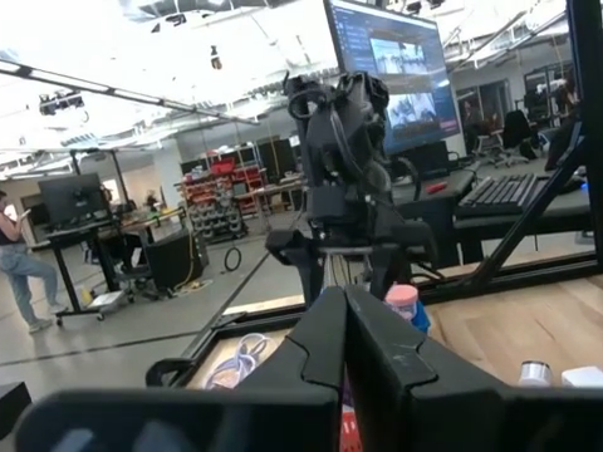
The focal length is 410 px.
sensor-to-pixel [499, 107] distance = 15 feet.
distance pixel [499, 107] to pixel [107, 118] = 16 feet.
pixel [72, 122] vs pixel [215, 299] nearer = Pixel [215, 299].
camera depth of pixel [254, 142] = 17 feet.
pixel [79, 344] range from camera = 11 feet.
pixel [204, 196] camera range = 18 feet.
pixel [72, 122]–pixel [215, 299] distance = 10 feet.
